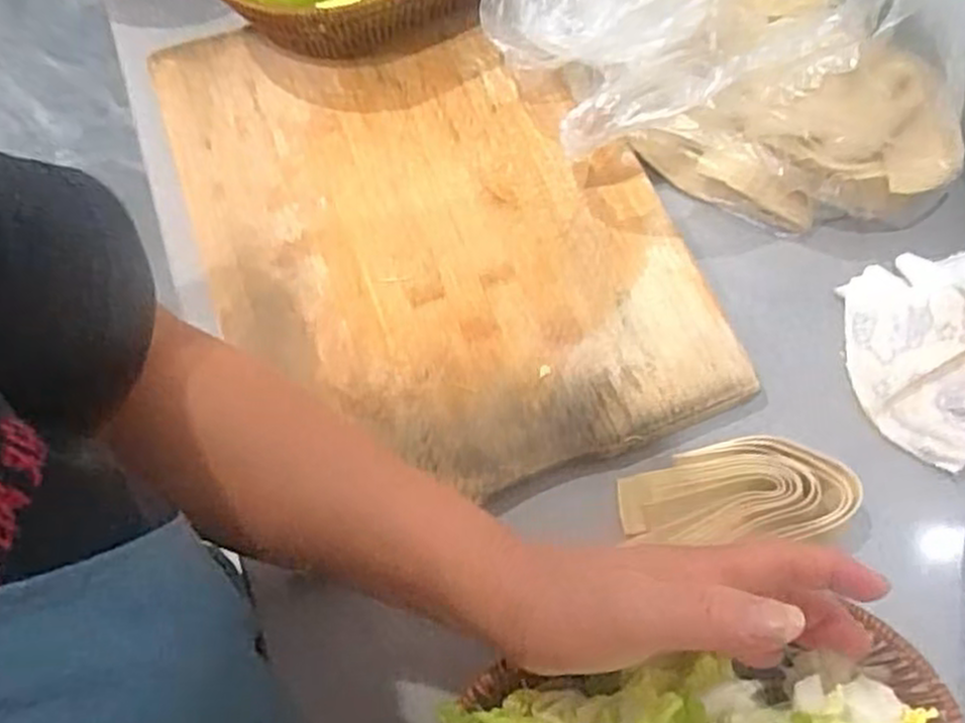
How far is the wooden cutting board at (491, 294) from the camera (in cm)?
48.8
